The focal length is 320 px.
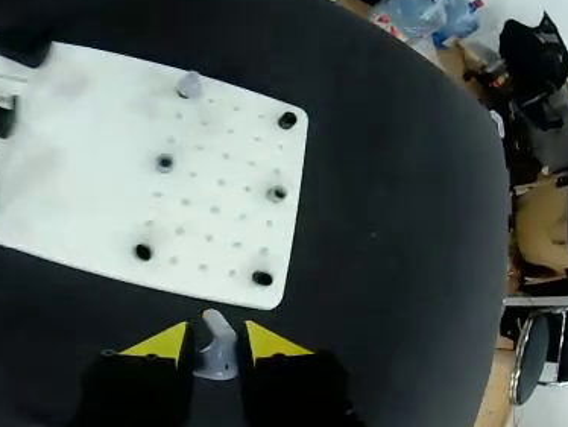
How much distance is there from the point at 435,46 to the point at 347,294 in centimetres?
206.4

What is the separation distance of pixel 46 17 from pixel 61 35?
31 millimetres

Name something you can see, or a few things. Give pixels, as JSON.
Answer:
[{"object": "small pale earbud", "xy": [216, 357]}]

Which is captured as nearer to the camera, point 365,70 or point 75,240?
point 75,240

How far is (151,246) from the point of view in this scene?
0.622 feet

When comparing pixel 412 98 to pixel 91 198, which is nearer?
pixel 91 198

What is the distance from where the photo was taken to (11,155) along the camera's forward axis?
6.04 inches

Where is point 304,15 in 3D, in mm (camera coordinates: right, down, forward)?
(29, -202, 287)

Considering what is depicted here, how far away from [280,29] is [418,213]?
8.73 inches

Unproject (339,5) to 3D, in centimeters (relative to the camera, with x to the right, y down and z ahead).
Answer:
(7.5, -24.0, 31.6)

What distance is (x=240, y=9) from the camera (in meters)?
0.256

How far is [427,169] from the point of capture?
1.054 feet

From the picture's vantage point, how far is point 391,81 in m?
0.321

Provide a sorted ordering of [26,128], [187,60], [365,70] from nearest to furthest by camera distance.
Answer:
1. [26,128]
2. [187,60]
3. [365,70]

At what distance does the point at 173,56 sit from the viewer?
0.222m

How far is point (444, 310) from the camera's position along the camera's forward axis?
0.307 m

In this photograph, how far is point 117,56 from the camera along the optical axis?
0.195 m

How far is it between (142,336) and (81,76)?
18.8cm
